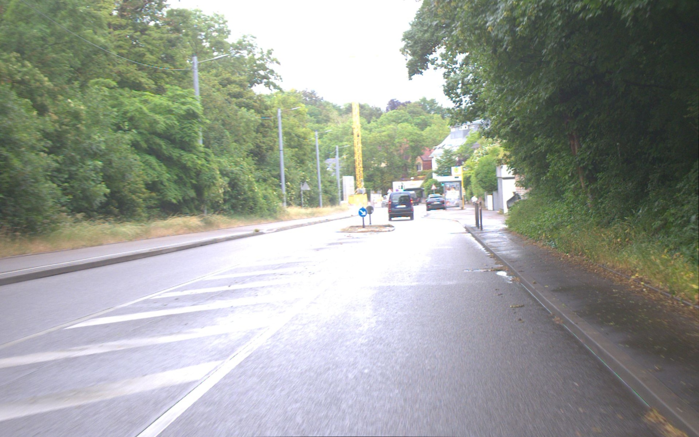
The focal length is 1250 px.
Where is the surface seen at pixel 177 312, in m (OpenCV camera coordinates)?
(-2.23, 1.28, 16.42)

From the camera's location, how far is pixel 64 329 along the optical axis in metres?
14.4

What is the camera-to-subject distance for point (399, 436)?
8089mm

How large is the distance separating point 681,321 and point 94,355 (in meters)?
6.21

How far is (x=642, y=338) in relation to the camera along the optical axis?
12346 millimetres

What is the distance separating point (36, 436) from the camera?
7929mm

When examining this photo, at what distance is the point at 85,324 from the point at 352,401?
6.26 meters

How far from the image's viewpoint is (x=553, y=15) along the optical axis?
59.0ft

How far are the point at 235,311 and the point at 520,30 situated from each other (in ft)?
21.6

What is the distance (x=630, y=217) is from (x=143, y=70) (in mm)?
48178

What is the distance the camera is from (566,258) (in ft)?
84.8

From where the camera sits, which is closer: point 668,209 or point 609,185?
point 668,209

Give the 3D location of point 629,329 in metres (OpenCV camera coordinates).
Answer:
(2.99, 1.21, 13.21)

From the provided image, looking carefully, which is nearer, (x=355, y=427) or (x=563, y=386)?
(x=355, y=427)

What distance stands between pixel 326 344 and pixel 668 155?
47.1ft

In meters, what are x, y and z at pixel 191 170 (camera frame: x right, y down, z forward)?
(-7.21, -2.00, 57.68)

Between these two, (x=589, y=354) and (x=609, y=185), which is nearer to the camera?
(x=589, y=354)

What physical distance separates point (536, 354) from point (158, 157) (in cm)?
4396

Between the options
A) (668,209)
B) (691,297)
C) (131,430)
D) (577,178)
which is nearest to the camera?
(131,430)

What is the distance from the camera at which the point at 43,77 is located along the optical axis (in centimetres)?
4085

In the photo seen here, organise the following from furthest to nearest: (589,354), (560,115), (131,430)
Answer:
(560,115), (589,354), (131,430)

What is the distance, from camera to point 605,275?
2051cm

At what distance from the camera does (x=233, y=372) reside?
35.7 ft
